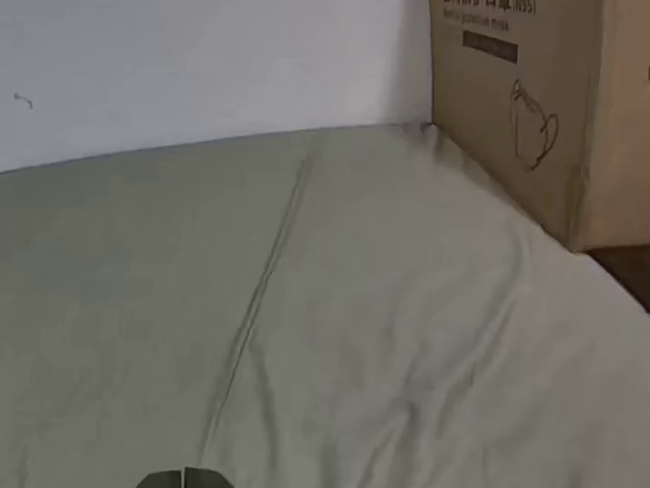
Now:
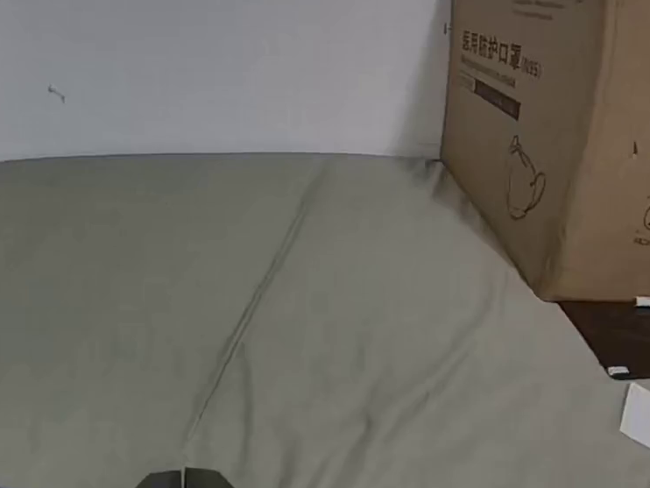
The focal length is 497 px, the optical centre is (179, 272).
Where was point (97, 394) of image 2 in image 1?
[92, 416]
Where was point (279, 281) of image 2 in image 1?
[284, 265]
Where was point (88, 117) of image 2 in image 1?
[59, 121]
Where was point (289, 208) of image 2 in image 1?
[283, 188]
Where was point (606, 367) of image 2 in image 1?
out of view
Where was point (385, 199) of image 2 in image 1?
[384, 167]
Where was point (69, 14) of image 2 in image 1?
[28, 15]
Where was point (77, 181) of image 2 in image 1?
[54, 188]
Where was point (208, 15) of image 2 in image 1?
out of view
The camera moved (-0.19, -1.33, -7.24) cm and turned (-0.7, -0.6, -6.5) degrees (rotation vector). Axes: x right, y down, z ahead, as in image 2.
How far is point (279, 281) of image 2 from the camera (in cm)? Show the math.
Same point in image 1: (284, 265)
Lens distortion: small
Without the rotation = (284, 265) rotated by (0.7, 0.6, 6.5) degrees = (290, 271)
Disparity in x = 290 - 279 = 11 px
Pixels from centre = 290 - 179 = 111 px
Depth = (focal length * move right - pixels from centre * move ahead) / disparity = (497 * (-0.19) - 111 * (-7.24)) / 11 = (-94.43 - (-803.64)) / 11 = 709.21 / 11 = 64.5 cm
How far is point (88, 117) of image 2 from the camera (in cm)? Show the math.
Same point in image 1: (59, 121)
Lens distortion: too large to triangulate
Depth by eye ~ 118.0 cm
